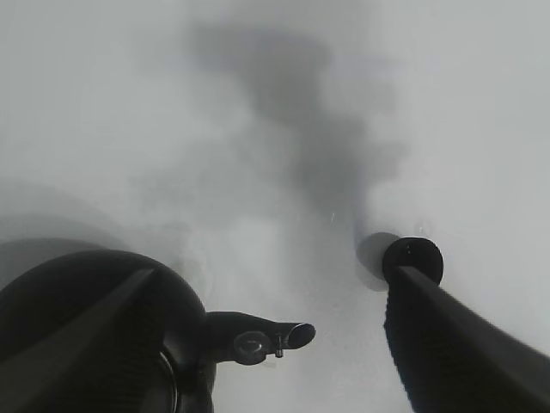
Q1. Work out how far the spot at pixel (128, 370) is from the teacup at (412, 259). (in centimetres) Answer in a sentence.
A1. The teacup at (412, 259) lies at a distance from the spot at pixel (128, 370) of about 32 cm.

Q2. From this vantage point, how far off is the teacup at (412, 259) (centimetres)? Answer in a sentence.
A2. Measured from the camera, the teacup at (412, 259) is 37 cm away.

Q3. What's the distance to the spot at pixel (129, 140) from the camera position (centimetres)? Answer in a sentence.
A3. The image puts the spot at pixel (129, 140) at a depth of 30 cm.

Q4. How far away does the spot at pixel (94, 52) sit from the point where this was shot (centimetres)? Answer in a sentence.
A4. The spot at pixel (94, 52) is at a depth of 29 cm.

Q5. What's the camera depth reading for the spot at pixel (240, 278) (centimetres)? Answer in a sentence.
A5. Relative to the camera, the spot at pixel (240, 278) sits at a depth of 33 cm.

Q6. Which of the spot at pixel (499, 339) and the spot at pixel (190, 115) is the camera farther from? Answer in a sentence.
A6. Of the spot at pixel (499, 339) and the spot at pixel (190, 115), the more remote from the camera is the spot at pixel (190, 115).

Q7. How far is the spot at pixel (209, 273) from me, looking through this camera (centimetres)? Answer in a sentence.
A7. The distance from the camera to the spot at pixel (209, 273) is 32 cm.

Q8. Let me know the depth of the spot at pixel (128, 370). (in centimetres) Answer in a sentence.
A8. The spot at pixel (128, 370) lies at roughly 9 cm from the camera.

